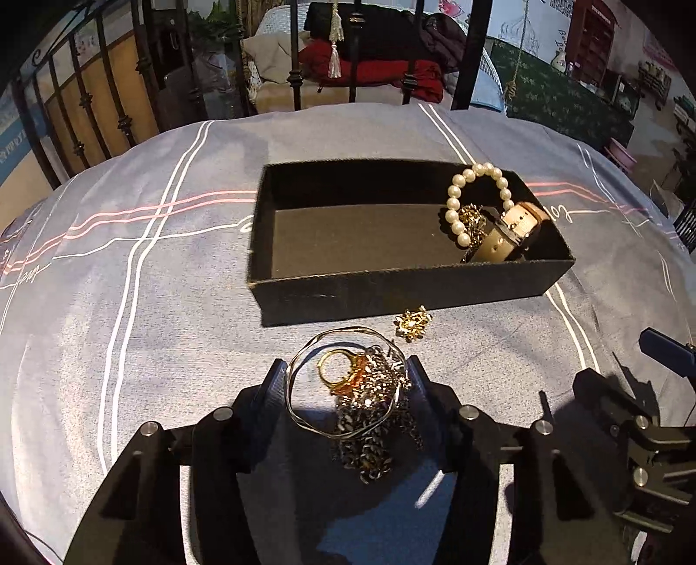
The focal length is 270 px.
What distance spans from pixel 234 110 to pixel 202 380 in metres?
1.761

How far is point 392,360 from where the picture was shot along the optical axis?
131 mm

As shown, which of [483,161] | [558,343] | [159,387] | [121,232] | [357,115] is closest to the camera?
[159,387]

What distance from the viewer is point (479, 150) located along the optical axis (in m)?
0.253

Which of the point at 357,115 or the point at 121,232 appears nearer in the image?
the point at 121,232

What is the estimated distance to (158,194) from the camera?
0.649ft

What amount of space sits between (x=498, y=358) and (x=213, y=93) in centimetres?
191.1

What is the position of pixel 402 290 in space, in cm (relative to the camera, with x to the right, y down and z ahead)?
(2.7, -0.1, 12.9)

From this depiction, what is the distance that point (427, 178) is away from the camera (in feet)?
0.584

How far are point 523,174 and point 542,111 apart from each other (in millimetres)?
2110

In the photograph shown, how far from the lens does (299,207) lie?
18.9 cm

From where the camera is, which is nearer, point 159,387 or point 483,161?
point 159,387

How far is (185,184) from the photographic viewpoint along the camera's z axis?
205 millimetres

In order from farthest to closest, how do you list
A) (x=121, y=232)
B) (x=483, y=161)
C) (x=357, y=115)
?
(x=357, y=115)
(x=483, y=161)
(x=121, y=232)

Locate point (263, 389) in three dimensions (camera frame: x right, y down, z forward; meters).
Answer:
(-0.031, 0.035, 0.090)

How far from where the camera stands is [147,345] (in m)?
0.125

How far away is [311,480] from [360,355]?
2.65 inches

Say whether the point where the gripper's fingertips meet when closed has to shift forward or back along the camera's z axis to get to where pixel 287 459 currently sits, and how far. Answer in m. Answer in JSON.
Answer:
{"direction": "back", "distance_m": 0.027}

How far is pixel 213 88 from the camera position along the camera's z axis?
46.35 inches

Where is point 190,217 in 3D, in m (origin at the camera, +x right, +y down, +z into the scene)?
(-0.127, -0.062, 0.183)

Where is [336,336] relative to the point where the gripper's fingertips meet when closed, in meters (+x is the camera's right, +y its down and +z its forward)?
(-0.006, -0.012, 0.010)

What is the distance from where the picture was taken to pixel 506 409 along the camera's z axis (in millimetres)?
116

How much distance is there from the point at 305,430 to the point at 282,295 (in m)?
0.064

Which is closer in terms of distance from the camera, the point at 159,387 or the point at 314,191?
the point at 159,387

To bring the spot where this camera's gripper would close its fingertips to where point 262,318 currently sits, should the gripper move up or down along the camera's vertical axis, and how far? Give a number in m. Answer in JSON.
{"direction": "up", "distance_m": 0.021}

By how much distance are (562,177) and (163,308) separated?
1.439 feet

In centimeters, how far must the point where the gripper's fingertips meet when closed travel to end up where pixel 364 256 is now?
7.2
